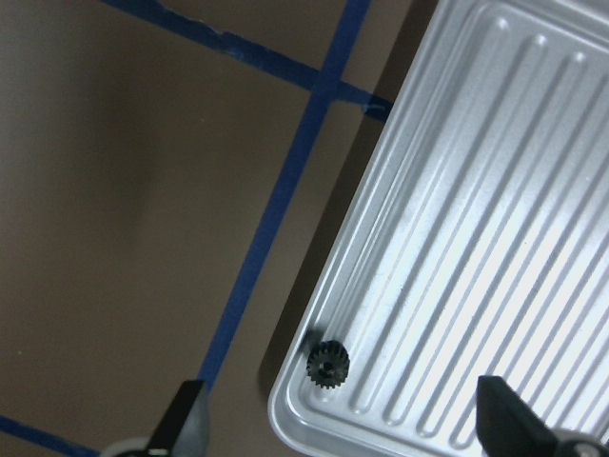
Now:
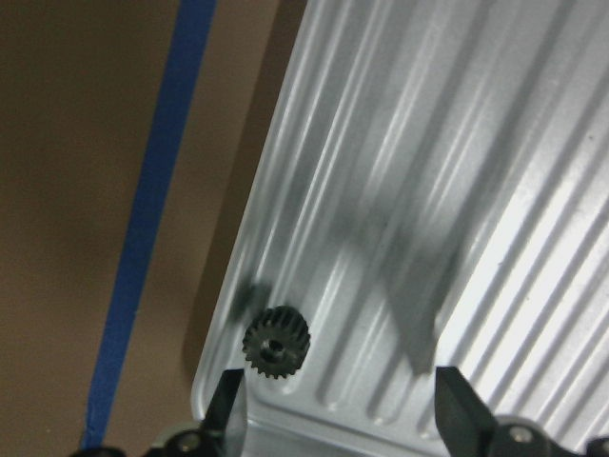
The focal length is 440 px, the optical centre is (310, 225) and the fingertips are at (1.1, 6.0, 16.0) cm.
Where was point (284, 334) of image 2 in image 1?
[336, 358]
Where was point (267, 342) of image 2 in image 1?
[322, 364]
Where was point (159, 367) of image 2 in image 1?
[242, 383]
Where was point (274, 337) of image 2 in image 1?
[329, 360]
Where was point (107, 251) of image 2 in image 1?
[217, 300]
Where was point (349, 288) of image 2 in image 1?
[376, 330]
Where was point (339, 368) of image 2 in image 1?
[366, 384]
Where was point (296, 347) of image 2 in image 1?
[342, 367]
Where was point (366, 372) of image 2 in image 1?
[384, 387]
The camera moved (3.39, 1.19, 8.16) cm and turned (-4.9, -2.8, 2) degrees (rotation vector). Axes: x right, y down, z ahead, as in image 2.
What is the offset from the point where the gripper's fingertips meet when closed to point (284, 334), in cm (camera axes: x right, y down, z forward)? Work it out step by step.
In image 1: (336, 358)
Lens distortion: small
With the camera's turn undone = (336, 358) rotated by (4.9, 2.8, -2) degrees = (361, 317)
Parallax in x = 361 − 284 = 77 px
Pixels from centre = 361 − 310 = 51 px
Depth = (focal length × move right − pixels from centre × move ahead) / parallax = (440 × 3.39 − 51 × 8.16) / 77 = (1491.6 − 416.16) / 77 = 1075.44 / 77 = 14.0 cm
Right of the camera = (x − centre x) × depth / focal length = (284 − 310) × 14.0 / 440 = -0.8 cm
Down from the camera = (y − centre y) × depth / focal length = (334 − 225) × 14.0 / 440 = 3.5 cm
From the fingertips = (right, down, depth) − fingertips = (-0.8, 3.5, 14.0) − (1.1, 6.0, 16.0) = (-1.9, -2.5, -2.0) cm
Between the fingers? no
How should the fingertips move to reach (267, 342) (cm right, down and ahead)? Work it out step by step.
In image 1: (322, 364)
Lens distortion: small
With the camera's turn undone = (322, 364) rotated by (4.9, 2.8, -2) degrees = (347, 323)
Parallax in x = 347 − 267 = 80 px
Pixels from centre = 347 − 310 = 37 px
Depth = (focal length × move right − pixels from centre × move ahead) / parallax = (440 × 3.39 − 37 × 8.16) / 80 = (1491.6 − 301.92) / 80 = 1189.68 / 80 = 14.9 cm
Right of the camera = (x − centre x) × depth / focal length = (267 − 310) × 14.9 / 440 = -1.5 cm
Down from the camera = (y − centre y) × depth / focal length = (342 − 225) × 14.9 / 440 = 4.0 cm
From the fingertips = (right, down, depth) − fingertips = (-1.5, 4.0, 14.9) − (1.1, 6.0, 16.0) = (-2.6, -2.0, -1.1) cm
Between the fingers? no
